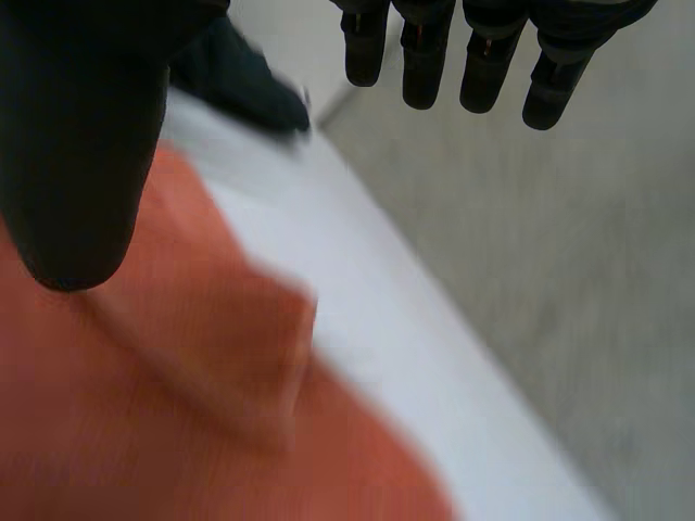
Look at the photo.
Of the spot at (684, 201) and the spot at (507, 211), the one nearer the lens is the spot at (684, 201).
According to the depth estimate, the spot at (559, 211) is 62.7 cm from the camera.
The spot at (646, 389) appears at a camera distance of 53.2 cm.
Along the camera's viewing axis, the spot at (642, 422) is 52.9 cm out.
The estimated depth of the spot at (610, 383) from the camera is 55.5 cm.
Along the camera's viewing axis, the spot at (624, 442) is 53.7 cm out.
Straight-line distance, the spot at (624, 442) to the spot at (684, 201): 31.5 cm.
